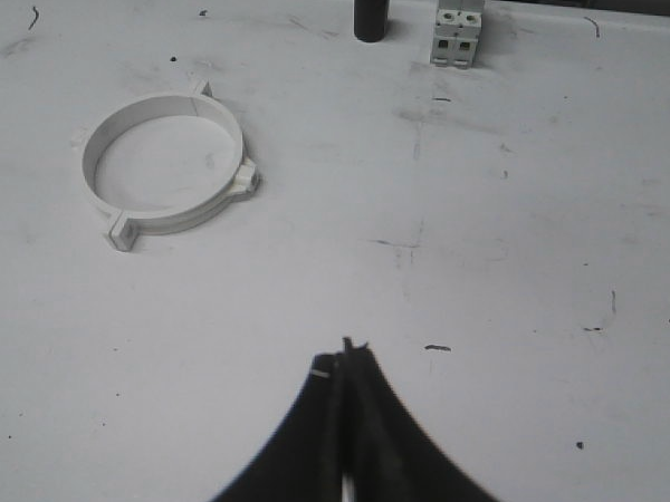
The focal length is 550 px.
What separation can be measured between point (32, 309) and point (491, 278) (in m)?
0.302

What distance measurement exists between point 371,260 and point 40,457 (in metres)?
0.229

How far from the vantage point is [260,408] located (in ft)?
1.072

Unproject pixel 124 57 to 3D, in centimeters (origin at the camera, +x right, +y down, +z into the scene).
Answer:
(-18.4, -17.0, 48.3)

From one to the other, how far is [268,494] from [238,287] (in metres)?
0.306

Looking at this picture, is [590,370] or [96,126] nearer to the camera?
[590,370]

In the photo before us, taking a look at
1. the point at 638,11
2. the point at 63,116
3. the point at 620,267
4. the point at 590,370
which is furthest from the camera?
the point at 638,11

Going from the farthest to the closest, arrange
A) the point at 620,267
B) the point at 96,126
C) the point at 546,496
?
the point at 96,126
the point at 620,267
the point at 546,496

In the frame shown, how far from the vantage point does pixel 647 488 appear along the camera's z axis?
300mm

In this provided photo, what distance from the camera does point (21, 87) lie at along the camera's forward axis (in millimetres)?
467

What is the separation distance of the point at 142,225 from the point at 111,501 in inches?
6.90

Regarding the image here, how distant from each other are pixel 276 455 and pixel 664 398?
324 millimetres

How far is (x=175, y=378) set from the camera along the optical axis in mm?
337

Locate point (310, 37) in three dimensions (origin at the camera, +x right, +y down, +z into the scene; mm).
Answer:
(-21, -192, 492)

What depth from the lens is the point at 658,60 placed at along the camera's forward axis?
0.468m

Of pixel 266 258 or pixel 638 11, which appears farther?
pixel 638 11

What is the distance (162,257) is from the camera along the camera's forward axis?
381mm

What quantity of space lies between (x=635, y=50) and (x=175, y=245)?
417mm

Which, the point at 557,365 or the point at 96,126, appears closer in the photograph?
the point at 557,365

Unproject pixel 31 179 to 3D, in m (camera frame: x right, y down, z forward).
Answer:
(-0.228, -0.054, 0.417)

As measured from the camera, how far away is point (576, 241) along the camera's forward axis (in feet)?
1.245

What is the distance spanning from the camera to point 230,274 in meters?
0.373

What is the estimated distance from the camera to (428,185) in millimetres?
407
